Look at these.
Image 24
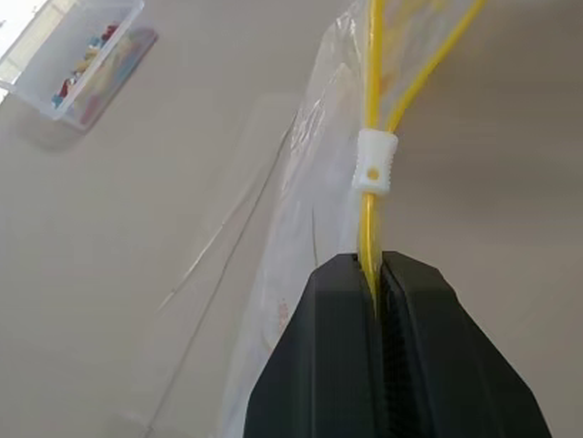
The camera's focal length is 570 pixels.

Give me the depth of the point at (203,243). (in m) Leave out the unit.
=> 0.239
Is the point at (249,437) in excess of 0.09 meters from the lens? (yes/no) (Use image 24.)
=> no
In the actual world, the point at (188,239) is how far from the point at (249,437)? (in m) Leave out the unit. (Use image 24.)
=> 0.188
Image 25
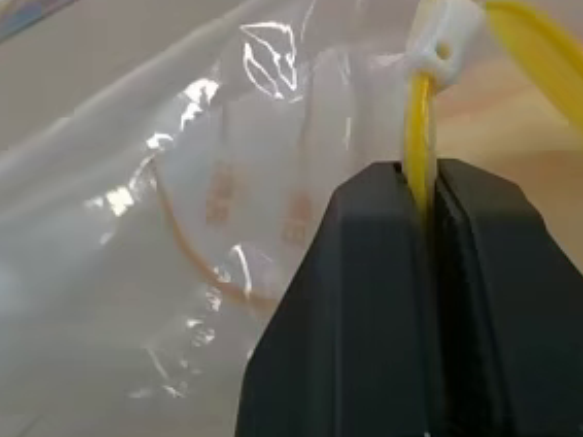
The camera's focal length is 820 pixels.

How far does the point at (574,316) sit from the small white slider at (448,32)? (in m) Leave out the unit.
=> 0.039
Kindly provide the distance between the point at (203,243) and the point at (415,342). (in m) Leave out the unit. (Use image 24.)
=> 0.178
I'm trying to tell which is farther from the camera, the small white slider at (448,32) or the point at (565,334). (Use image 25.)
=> small white slider at (448,32)
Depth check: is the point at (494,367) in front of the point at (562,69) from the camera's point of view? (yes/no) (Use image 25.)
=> yes
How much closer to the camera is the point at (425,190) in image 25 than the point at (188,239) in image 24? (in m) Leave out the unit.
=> 0.157
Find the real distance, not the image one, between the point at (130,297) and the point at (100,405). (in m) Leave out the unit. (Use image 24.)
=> 0.047
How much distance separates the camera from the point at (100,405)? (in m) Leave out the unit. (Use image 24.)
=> 0.226
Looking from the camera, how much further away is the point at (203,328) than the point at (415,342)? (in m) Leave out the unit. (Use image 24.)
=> 0.145
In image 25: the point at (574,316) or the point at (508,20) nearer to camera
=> point at (574,316)
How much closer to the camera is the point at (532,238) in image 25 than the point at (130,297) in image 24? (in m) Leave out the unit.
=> 0.175
